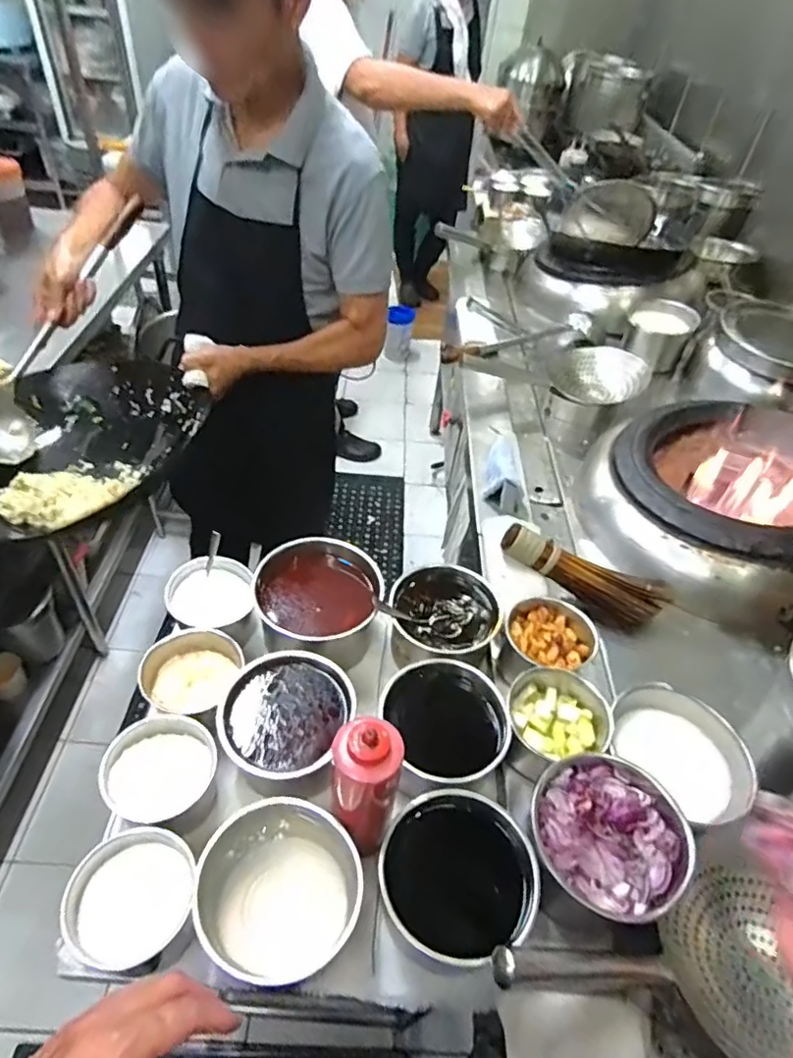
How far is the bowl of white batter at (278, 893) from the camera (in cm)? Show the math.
Endpoints: (276, 797), (276, 989)
True span ≈ 19.0 cm
Span in pixels = 989 − 797 = 192 px
Focal length ≈ 570 px
Depth = focal length × true span ÷ span in pixels = 570 × 19.0 ÷ 192 = 56.4 cm
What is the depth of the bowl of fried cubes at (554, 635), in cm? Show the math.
Endpoints: (501, 640), (599, 640)
True span ≈ 13.8 cm
Span in pixels = 599 − 501 = 98 px
Depth = focal length × true span ÷ span in pixels = 570 × 13.8 ÷ 98 = 80.3 cm
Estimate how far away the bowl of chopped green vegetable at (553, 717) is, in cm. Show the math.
Endpoints: (535, 667), (535, 780)
True span ≈ 14.4 cm
Span in pixels = 780 − 667 = 113 px
Depth = focal length × true span ÷ span in pixels = 570 × 14.4 ÷ 113 = 72.6 cm
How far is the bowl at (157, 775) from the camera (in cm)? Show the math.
Endpoints: (97, 777), (216, 777)
True span ≈ 13.9 cm
Span in pixels = 216 − 97 = 119 px
Depth = focal length × true span ÷ span in pixels = 570 × 13.9 ÷ 119 = 66.6 cm
